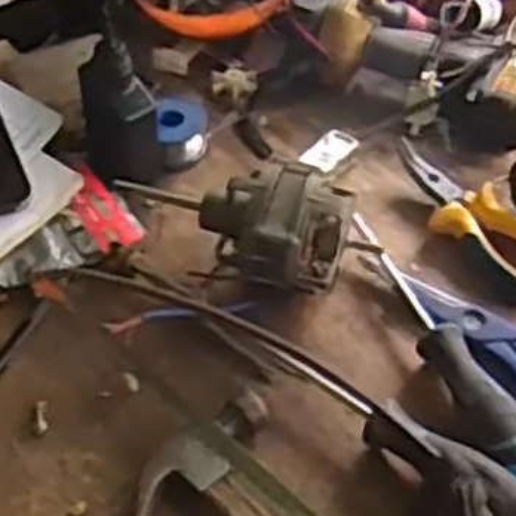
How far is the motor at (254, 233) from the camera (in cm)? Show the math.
Edge pixels: (112, 184), (382, 252)
Real size ≈ 19.2 cm
Apparent size = √((382 − 112)² + (252 − 184)²) = 278 px
Focal length ≈ 980 px
Depth = focal length × real size / apparent size = 980 × 19.2 / 278 = 67.7 cm
